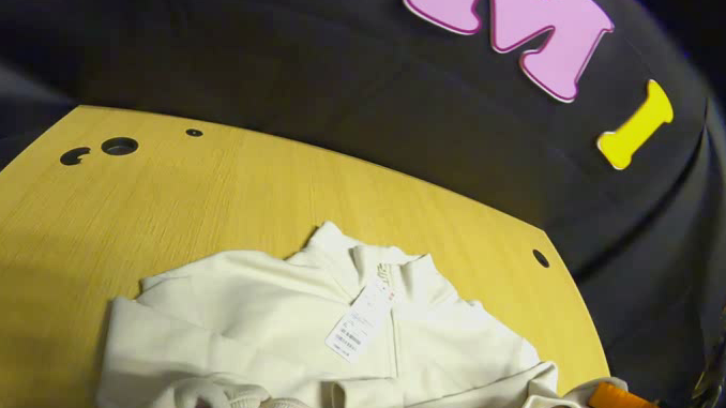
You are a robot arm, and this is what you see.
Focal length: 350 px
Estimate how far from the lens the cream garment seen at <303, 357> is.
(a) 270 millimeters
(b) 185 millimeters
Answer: (a) 270 millimeters
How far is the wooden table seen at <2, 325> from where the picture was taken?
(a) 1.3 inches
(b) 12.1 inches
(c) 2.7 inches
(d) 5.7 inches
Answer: (d) 5.7 inches
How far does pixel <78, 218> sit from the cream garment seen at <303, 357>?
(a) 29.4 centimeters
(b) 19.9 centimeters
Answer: (a) 29.4 centimeters
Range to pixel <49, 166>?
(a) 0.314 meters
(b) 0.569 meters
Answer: (a) 0.314 meters
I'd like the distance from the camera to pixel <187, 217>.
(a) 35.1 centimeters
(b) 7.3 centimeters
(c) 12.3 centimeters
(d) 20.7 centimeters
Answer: (a) 35.1 centimeters
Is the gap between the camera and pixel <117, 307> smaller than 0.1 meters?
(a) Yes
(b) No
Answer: (b) No
